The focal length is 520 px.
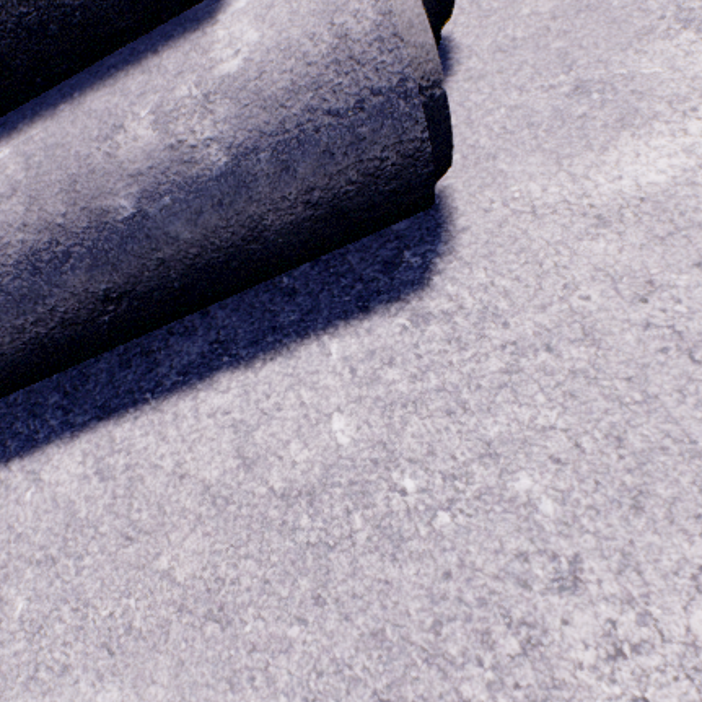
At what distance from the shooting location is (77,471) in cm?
215

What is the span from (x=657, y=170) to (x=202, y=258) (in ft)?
5.81

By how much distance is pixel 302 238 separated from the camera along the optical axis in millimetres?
2153

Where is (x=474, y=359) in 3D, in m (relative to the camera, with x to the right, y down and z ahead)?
(0.43, 0.04, 1.93)

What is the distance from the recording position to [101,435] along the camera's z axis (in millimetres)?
2233

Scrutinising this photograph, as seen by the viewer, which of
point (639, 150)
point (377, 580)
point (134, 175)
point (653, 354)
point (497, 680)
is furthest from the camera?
point (639, 150)

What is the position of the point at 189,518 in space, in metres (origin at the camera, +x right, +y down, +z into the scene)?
(-0.61, 0.64, 1.86)

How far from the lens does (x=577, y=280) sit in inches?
79.1

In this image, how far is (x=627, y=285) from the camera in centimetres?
194

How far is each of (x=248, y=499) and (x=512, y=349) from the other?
109 centimetres

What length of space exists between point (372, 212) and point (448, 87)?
3.98 feet

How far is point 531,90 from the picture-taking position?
2731 mm

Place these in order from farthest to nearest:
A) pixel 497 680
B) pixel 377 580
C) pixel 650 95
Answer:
1. pixel 650 95
2. pixel 377 580
3. pixel 497 680

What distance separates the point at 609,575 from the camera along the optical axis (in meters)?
1.41

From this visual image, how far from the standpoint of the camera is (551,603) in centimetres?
140

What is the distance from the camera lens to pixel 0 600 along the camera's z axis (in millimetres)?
1869

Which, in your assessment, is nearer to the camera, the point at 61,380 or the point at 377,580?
the point at 377,580

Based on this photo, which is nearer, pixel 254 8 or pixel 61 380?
pixel 254 8

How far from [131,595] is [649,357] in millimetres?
1929

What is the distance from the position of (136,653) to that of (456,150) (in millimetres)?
2520

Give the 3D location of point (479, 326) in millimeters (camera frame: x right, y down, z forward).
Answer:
(462, -76, 2010)

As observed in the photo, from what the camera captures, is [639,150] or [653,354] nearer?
[653,354]

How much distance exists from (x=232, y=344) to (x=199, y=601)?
1.11 m
